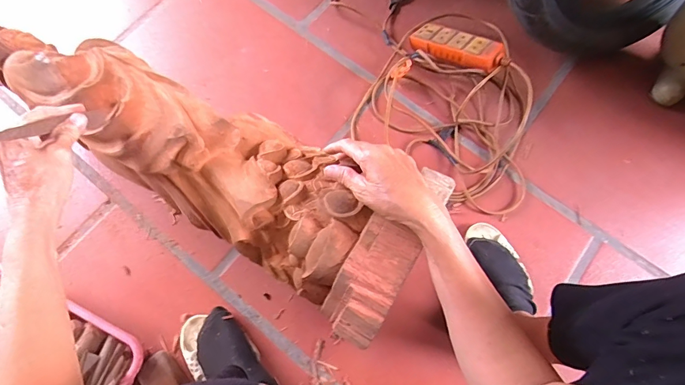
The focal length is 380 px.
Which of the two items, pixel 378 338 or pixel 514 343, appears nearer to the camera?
pixel 514 343

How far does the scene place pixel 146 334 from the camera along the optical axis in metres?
0.663

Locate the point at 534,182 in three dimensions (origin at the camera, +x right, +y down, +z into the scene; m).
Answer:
(0.384, -0.019, 0.761)

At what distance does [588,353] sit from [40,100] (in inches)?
28.71

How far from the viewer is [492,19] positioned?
85.6 centimetres

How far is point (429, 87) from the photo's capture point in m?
0.805

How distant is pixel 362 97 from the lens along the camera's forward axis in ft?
2.600

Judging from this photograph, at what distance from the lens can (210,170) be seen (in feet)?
1.605

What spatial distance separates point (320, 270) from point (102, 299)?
1.568 feet

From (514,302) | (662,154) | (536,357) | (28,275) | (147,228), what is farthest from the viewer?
(662,154)

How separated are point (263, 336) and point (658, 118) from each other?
36.89 inches

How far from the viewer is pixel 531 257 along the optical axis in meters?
0.711

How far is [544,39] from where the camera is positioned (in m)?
0.747

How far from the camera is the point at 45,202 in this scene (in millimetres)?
362

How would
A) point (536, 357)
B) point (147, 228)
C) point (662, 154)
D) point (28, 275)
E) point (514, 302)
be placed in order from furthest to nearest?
point (662, 154), point (147, 228), point (514, 302), point (536, 357), point (28, 275)

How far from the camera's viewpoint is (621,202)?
77.8 cm

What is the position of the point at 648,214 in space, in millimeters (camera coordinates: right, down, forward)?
(622, 44, 776)

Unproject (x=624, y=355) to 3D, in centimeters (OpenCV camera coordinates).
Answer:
(23.2, 13.4, 31.3)

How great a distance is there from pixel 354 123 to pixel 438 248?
451mm

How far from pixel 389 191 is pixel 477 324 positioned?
0.517 ft

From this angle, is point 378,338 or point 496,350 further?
point 378,338

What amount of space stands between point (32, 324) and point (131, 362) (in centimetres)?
30.1

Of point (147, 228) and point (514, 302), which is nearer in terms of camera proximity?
point (514, 302)
